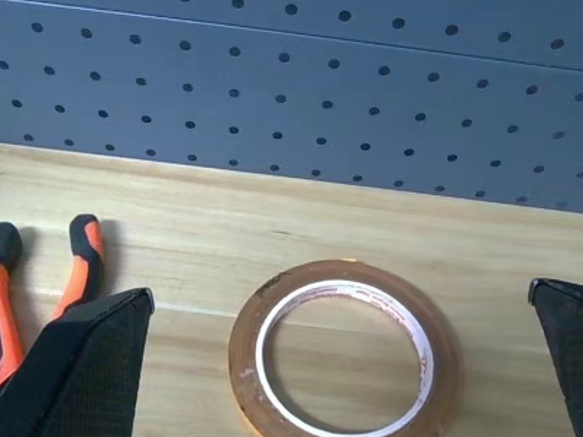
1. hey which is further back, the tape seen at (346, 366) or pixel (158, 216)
Pixel (158, 216) is further.
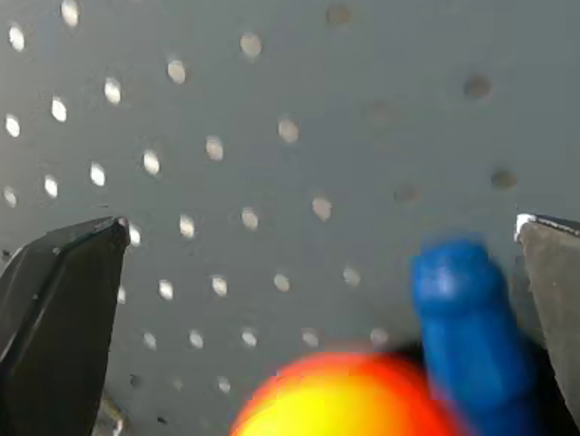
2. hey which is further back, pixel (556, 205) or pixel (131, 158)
Pixel (131, 158) is further.
